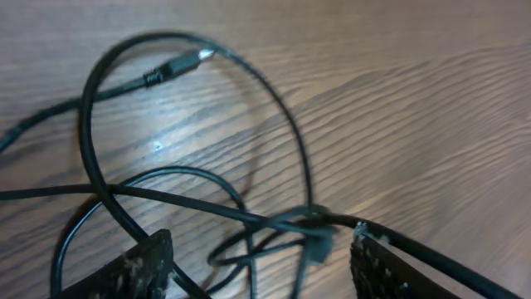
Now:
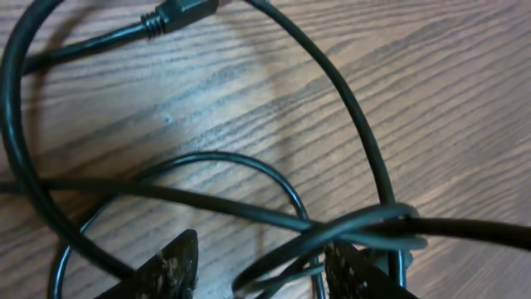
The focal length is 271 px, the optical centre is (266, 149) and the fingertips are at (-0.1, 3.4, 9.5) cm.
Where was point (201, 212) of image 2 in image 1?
[179, 216]
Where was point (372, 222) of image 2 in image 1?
[296, 216]
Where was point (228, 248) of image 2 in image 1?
[201, 244]
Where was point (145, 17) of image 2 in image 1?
[146, 75]
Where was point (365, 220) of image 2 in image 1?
[291, 214]
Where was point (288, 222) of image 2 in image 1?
[240, 216]
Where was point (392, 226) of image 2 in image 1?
[312, 220]
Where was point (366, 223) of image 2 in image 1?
[291, 217]
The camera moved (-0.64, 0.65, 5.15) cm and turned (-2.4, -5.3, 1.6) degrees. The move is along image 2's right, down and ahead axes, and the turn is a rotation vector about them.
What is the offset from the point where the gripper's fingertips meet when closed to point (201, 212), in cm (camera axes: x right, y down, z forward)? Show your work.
Match in image 1: (179, 216)
Lens distortion: small
Without the rotation = (179, 216) rotated by (2.4, 5.3, -1.6) degrees = (208, 205)
Parallax in x = 208 - 201 = 7 px, too small to triangulate
Estimated depth ~ 13.7 cm
Right of the camera = (x - centre x) * depth / focal length = (201 - 266) * 13.7 / 271 = -3.3 cm
Down from the camera = (y - centre y) * depth / focal length = (212 - 149) * 13.7 / 271 = 3.2 cm
From the fingertips = (right, down, depth) - fingertips = (-3.3, 3.2, 13.7) - (-0.1, 3.4, 9.5) = (-3.2, -0.2, 4.2) cm
Between the fingers? no
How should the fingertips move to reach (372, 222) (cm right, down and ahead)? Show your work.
Match in image 1: (296, 216)
Lens distortion: small
Without the rotation = (296, 216) rotated by (2.4, 5.3, -1.6) degrees = (323, 204)
Parallax in x = 323 - 372 = -49 px
Pixels from centre = 323 - 266 = 57 px
Depth = (focal length * move right - pixels from centre * move ahead) / parallax = (271 * (-0.64) - 57 * 5.15) / (-49) = (-173.44 - 293.55) / (-49) = -466.99 / (-49) = 9.5 cm
Right of the camera = (x - centre x) * depth / focal length = (372 - 266) * 9.5 / 271 = 3.7 cm
Down from the camera = (y - centre y) * depth / focal length = (222 - 149) * 9.5 / 271 = 2.6 cm
From the fingertips = (right, down, depth) - fingertips = (3.7, 2.6, 9.5) - (-0.1, 3.4, 9.5) = (3.8, -0.8, 0.0) cm
Between the fingers? maybe
